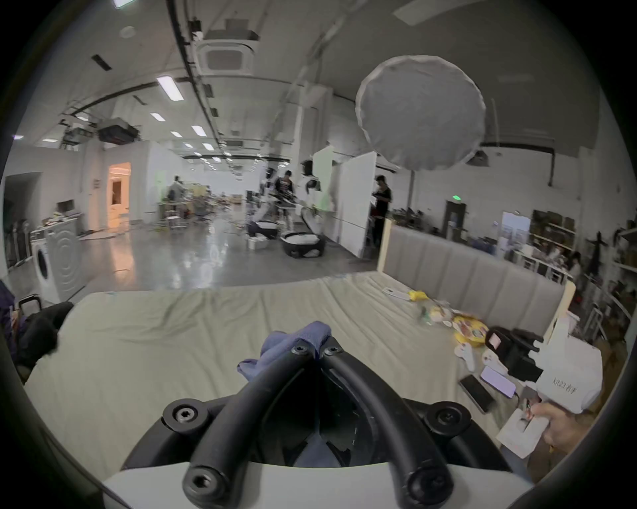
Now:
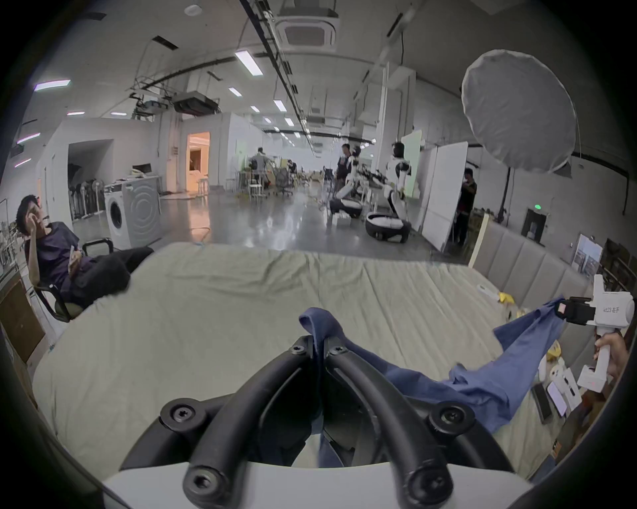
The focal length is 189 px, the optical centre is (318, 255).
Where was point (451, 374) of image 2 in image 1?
hidden
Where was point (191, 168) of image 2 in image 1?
[113, 202]
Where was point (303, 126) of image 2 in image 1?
[223, 149]
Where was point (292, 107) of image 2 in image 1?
[211, 131]
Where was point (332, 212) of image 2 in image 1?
[250, 236]
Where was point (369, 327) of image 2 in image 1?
[256, 358]
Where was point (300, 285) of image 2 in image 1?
[195, 325]
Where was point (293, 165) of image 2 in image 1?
[209, 192]
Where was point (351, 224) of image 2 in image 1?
[268, 245]
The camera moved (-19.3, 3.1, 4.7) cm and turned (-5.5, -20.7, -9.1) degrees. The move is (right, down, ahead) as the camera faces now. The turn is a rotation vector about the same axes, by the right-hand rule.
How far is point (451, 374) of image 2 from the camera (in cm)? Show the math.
Same point in image 1: hidden, so can't triangulate
Estimated depth ~ 36.4 cm
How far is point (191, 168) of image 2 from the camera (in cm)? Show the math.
Same point in image 1: (113, 202)
Lens distortion: too large to triangulate
Estimated depth ~ 552.5 cm
